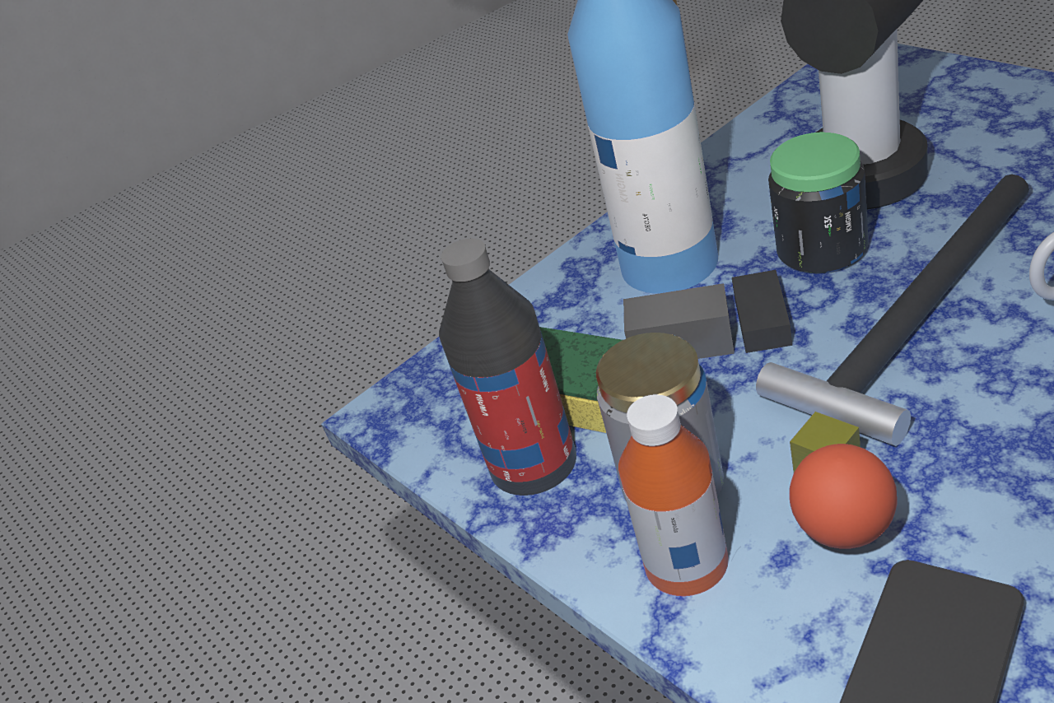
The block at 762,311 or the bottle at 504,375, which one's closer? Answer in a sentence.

Of the bottle at 504,375 and the block at 762,311, the lower depth value goes to the bottle.

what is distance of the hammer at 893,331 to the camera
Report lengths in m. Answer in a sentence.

In camera coordinates, the hammer at 893,331 has a depth of 0.832 m.

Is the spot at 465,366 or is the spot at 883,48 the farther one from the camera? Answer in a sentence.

Comparing the spot at 465,366 with the spot at 883,48, the object at greater depth is the spot at 883,48.

